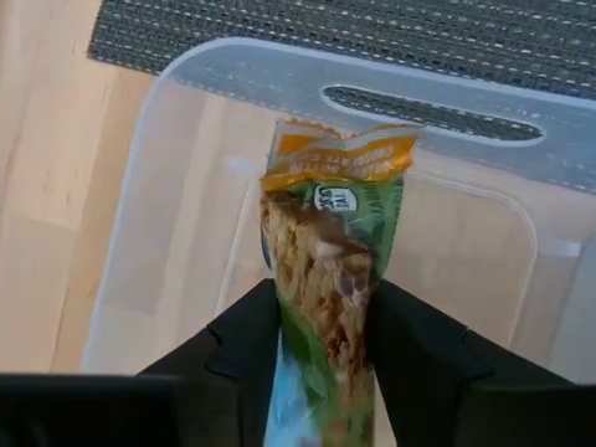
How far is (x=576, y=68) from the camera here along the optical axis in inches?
6.53

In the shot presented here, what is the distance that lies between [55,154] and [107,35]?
6.5 centimetres

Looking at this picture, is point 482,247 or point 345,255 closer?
point 345,255

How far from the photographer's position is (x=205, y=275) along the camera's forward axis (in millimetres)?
183

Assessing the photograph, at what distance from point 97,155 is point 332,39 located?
0.407ft

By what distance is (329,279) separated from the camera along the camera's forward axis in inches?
3.38

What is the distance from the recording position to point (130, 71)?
7.50 inches

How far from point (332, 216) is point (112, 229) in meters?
0.139

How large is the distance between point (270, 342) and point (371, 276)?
26 millimetres

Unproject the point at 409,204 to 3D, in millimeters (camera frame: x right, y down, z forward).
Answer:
(46, -8, 173)

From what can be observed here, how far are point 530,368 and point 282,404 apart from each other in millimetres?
51

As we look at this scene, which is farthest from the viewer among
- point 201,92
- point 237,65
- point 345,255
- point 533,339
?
point 201,92

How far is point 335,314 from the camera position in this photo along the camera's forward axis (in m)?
0.086

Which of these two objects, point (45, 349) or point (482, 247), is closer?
point (482, 247)

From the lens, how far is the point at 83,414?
0.033 meters

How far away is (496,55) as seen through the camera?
0.557 ft

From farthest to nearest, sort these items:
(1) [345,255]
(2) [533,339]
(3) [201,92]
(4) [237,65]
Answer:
(3) [201,92]
(2) [533,339]
(4) [237,65]
(1) [345,255]

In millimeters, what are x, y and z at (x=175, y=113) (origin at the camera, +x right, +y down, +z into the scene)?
(-58, -52, 187)

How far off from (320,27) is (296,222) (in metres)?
0.125

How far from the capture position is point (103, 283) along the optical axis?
19.0 cm

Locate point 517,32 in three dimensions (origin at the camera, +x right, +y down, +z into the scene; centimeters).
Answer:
(8.9, -7.8, 16.9)

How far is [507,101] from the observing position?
0.305 ft

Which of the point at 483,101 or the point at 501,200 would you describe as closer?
the point at 483,101
